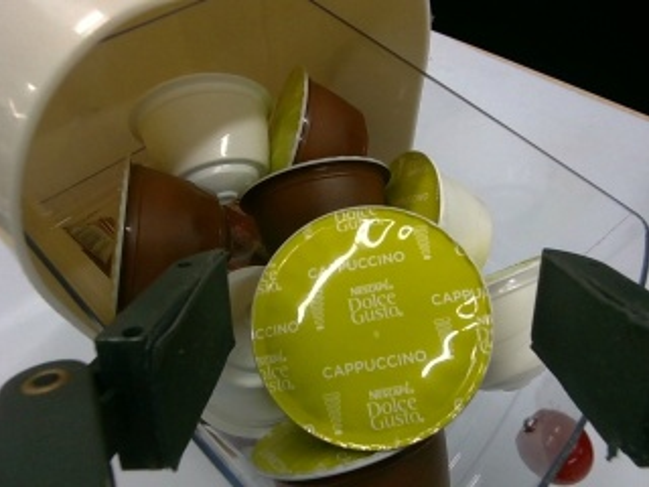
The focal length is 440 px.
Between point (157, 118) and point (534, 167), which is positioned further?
point (534, 167)

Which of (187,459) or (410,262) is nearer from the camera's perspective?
(410,262)

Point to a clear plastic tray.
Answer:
[566, 218]

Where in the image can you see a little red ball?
(558, 457)

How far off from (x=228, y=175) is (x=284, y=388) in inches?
3.38

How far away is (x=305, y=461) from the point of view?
0.275ft

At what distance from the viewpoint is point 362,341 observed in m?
0.09

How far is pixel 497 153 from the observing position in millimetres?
368

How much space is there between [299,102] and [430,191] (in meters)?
0.05

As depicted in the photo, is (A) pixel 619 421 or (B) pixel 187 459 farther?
(B) pixel 187 459

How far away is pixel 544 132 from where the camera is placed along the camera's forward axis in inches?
15.14

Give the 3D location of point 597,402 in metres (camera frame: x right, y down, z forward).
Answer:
(0.048, 0.028, 0.074)

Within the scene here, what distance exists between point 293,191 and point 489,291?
0.07m

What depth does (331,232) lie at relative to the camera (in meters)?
0.09

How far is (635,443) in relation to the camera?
65mm

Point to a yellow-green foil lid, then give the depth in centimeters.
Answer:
(372, 327), 8.5 centimeters

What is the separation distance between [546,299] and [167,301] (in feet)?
0.24

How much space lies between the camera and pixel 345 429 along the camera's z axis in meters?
0.08

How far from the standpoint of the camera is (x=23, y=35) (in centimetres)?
7.7

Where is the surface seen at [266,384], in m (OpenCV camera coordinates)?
(-0.011, 0.027, 0.086)
